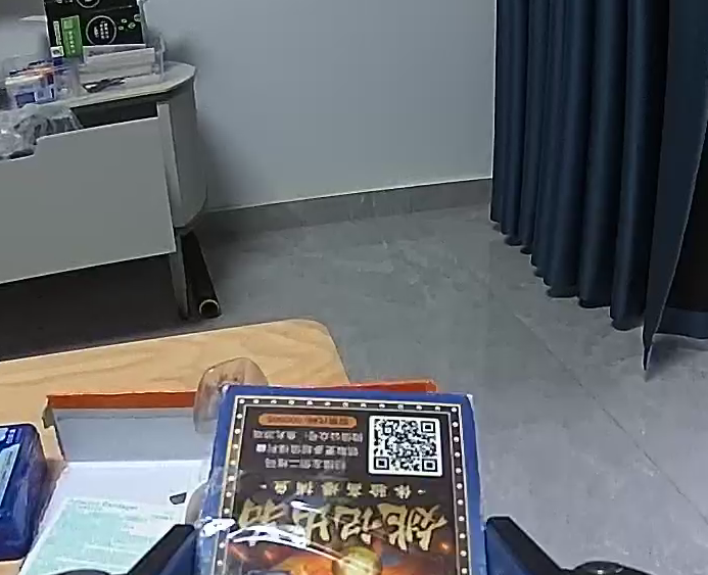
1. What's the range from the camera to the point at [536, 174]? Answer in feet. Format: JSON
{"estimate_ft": 5.1}
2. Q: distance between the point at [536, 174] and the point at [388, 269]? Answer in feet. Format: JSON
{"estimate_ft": 1.2}
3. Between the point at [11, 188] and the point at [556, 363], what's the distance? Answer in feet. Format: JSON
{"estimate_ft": 3.1}
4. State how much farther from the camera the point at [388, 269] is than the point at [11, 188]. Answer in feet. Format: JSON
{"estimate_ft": 1.6}
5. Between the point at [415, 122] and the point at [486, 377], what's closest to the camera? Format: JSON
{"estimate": "point at [486, 377]"}
